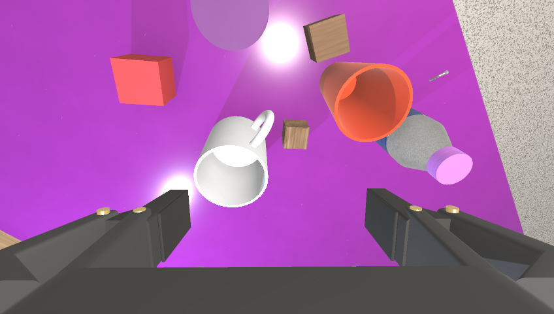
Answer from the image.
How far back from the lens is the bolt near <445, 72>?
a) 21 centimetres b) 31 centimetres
b) 31 centimetres
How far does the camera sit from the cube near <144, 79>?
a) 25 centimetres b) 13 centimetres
a) 25 centimetres
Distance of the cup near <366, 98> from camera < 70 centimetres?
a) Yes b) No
a) Yes
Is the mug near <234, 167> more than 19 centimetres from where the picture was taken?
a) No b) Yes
b) Yes
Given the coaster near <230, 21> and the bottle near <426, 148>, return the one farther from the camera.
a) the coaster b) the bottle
a) the coaster
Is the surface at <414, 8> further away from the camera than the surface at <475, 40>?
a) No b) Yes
a) No
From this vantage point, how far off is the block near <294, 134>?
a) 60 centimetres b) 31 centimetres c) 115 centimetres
b) 31 centimetres
